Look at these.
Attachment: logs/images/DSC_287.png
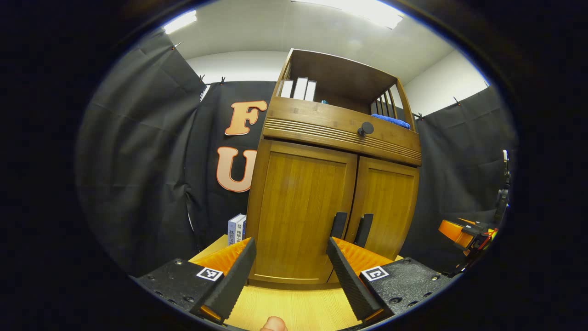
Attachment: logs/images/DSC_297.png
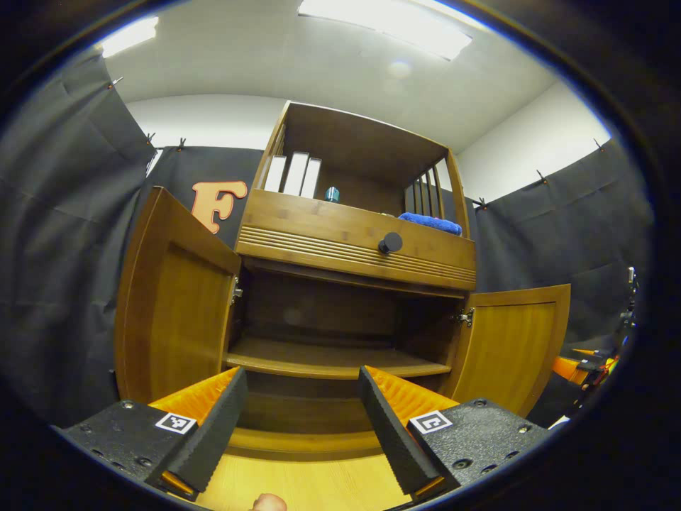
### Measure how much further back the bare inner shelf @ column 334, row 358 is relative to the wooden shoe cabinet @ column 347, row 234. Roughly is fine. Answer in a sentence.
The bare inner shelf @ column 334, row 358 is 82mm farther back.

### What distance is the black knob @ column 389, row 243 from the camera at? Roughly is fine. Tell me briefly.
Estimated at 391mm.

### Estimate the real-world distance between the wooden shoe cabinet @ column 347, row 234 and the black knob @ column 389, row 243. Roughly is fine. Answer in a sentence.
They're about 79mm apart.

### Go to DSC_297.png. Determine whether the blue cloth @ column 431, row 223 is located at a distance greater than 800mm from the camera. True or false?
False

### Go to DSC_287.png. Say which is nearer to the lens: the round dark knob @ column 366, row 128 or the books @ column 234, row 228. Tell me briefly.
The round dark knob, it seems.

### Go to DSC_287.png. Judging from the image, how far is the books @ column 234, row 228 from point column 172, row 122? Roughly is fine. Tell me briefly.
About 780mm.

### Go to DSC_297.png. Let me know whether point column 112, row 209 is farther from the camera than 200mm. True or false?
True

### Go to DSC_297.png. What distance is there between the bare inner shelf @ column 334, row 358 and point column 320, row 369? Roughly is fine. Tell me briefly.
Somewhere around 114mm.

